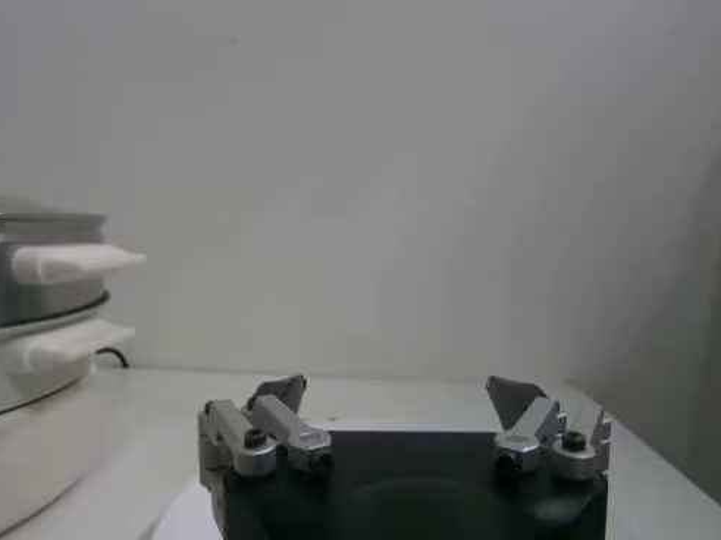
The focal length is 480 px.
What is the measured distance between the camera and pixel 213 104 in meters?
0.654

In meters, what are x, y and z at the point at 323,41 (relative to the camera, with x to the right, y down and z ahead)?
(-0.048, -0.302, 0.638)

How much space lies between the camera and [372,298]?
0.671 meters

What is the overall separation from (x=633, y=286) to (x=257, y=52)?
1.988 feet

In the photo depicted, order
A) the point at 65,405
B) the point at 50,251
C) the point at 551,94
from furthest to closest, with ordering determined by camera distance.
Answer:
1. the point at 551,94
2. the point at 65,405
3. the point at 50,251

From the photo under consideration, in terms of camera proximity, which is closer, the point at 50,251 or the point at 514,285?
the point at 50,251

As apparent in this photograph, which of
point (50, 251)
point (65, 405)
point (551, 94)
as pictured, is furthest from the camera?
point (551, 94)

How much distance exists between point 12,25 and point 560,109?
74.2cm

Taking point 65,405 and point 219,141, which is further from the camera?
point 219,141

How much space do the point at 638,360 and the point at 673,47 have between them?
426 millimetres

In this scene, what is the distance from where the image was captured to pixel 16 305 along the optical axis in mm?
312

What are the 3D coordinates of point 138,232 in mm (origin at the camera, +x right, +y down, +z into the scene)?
(-309, -52, 678)

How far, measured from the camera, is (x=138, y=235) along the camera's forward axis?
0.678 meters

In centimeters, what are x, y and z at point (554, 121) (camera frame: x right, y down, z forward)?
(26.0, -20.0, 63.5)

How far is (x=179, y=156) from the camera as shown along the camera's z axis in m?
0.664

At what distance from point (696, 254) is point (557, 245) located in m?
0.197

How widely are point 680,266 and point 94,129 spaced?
832 millimetres

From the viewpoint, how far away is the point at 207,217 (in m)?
0.670

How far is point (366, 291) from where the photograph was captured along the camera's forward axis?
2.199ft

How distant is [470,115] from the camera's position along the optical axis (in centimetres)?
63.9

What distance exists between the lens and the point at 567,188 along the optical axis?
645mm

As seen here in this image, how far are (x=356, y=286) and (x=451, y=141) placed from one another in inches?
9.29
